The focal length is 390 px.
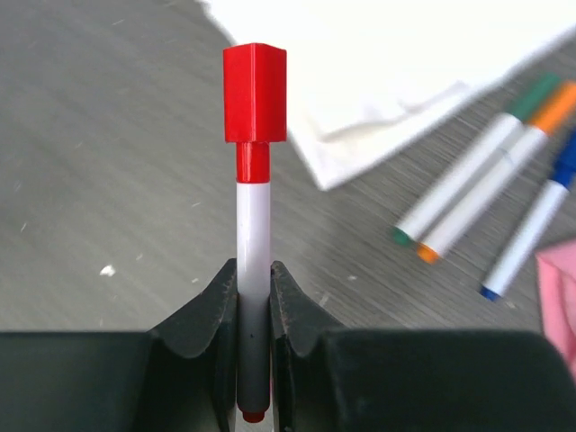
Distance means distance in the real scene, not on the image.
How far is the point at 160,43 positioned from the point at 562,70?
0.823ft

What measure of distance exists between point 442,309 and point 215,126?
0.181m

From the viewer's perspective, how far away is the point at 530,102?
0.720 feet

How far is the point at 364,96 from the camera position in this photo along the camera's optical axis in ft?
0.716

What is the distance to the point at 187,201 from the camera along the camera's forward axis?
0.261 m

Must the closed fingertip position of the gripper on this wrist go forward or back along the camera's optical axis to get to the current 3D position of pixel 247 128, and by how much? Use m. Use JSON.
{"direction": "back", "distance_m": 0.050}

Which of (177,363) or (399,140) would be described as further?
(399,140)

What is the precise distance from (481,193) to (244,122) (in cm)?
16.6

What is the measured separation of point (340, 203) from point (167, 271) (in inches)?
4.89

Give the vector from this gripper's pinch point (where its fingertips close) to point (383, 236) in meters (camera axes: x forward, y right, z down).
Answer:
(0.089, 0.070, -0.008)

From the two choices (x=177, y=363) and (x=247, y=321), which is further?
(x=247, y=321)

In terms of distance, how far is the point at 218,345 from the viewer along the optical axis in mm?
76

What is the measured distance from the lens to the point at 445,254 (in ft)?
0.755

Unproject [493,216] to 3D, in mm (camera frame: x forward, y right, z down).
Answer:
(227, 115, 0)

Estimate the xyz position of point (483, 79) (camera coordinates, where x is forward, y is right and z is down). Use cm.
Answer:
(22.0, 10.7, -7.5)

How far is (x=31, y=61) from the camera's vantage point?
29.3cm

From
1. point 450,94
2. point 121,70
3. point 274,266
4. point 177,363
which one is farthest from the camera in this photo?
point 121,70

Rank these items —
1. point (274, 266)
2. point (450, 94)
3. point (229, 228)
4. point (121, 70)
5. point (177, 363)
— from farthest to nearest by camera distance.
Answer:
point (121, 70), point (229, 228), point (450, 94), point (274, 266), point (177, 363)

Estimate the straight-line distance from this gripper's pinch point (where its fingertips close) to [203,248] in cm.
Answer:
11.7

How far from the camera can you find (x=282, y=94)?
4.03 inches

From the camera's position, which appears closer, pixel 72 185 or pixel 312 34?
pixel 312 34

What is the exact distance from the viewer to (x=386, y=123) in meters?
0.225

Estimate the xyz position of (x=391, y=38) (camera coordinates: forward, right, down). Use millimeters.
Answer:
(218, 56, -97)

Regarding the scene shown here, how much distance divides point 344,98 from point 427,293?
0.399 feet

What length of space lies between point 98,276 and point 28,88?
6.34 inches

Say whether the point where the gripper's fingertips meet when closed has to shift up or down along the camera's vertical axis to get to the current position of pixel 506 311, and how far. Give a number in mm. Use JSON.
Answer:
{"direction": "down", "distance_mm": 33}

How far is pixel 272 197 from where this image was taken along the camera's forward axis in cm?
25.1
